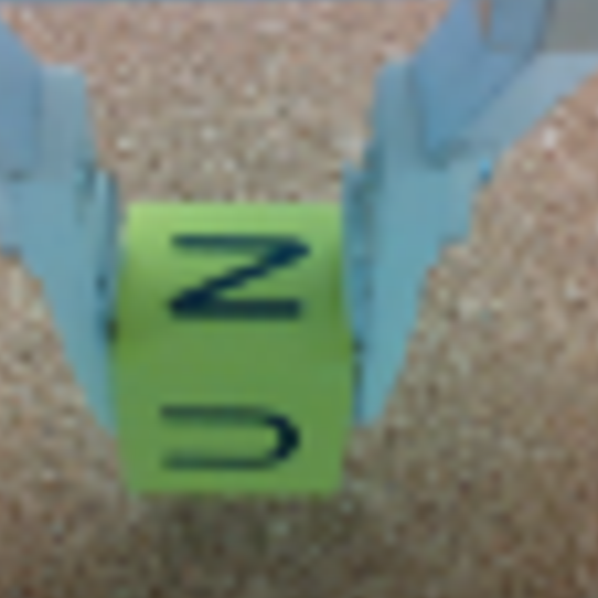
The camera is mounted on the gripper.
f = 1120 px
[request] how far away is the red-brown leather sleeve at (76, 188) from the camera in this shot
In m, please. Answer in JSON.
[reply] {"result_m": null}
[request] Does the camera see the surface at (528, 421) at a greater distance than the surface at (186, 325)? Answer in JSON.
[reply] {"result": true}
[request] How far does the surface at (453, 475) lie from the point of view of this shot? In m, please. Answer in JSON.
[reply] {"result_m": 0.230}
